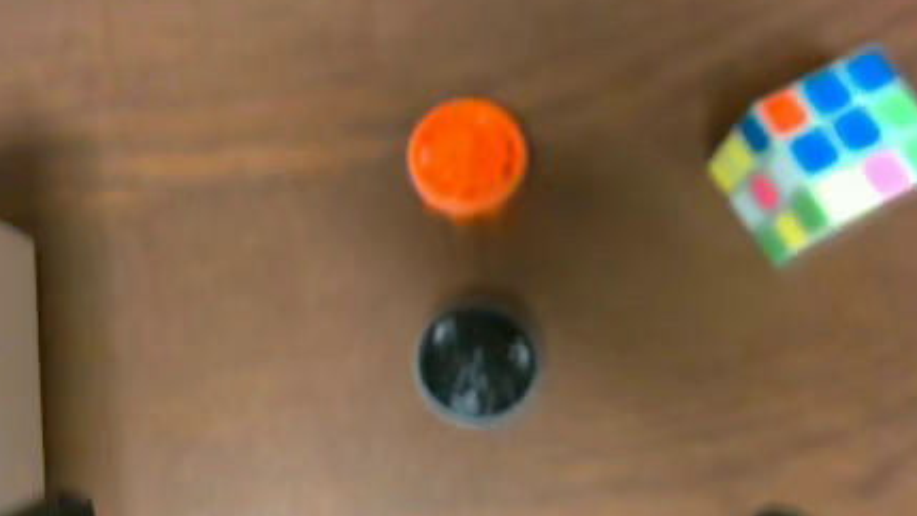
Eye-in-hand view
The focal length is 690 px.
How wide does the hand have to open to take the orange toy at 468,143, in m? Side to side, the width of the orange toy at 468,143 is about 0.052 m.
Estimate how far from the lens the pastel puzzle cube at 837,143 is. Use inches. Relative to the camera, the pastel puzzle cube at 837,143 sits at a depth of 10.3 in.
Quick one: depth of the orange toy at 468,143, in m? From where the picture was taken, the orange toy at 468,143 is about 0.307 m away.
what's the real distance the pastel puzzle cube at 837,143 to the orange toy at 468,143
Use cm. The distance separating the pastel puzzle cube at 837,143 and the orange toy at 468,143 is roughly 14.5 cm.
